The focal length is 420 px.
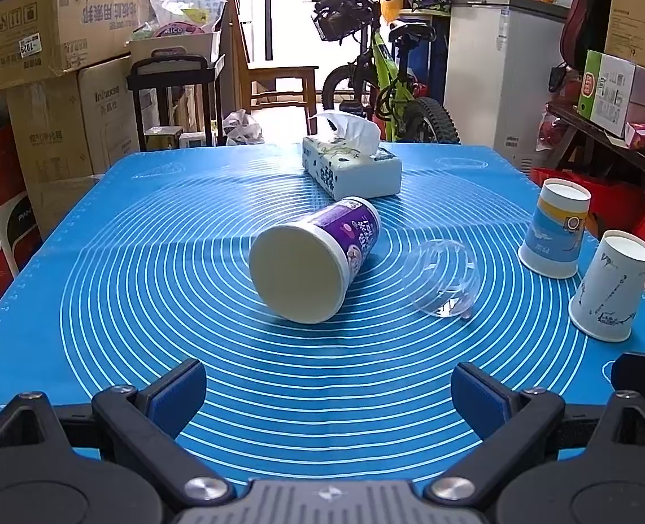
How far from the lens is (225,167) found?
61.7 cm

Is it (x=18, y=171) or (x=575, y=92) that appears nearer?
(x=18, y=171)

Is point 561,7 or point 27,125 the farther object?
point 561,7

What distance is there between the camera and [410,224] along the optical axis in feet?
1.542

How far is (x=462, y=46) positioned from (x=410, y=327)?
5.770 feet

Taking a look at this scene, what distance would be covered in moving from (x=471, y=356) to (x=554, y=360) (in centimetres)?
7.0

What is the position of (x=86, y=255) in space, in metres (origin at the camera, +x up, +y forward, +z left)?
(0.008, 0.412, 0.259)

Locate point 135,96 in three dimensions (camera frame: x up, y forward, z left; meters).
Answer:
(0.371, 0.829, 0.420)

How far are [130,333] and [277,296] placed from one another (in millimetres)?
125

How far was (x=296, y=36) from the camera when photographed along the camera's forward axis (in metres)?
2.840

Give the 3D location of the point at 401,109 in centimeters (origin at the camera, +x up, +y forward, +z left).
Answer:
(41.9, 109.6, -21.5)

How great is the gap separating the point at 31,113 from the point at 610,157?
63.99 inches

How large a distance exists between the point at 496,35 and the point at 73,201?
4.901ft

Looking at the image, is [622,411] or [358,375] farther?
[358,375]

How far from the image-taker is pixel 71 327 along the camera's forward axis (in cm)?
31.5

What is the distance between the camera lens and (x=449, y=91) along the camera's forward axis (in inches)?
73.38

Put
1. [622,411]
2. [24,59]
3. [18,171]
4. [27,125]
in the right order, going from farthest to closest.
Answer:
1. [18,171]
2. [27,125]
3. [24,59]
4. [622,411]

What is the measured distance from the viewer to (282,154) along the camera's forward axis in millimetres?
664

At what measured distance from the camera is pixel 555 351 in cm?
29.3

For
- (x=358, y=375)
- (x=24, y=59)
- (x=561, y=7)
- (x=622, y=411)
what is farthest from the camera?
(x=561, y=7)

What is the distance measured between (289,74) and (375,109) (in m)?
0.868

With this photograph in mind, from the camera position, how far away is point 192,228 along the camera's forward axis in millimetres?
460

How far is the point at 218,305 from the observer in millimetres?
347
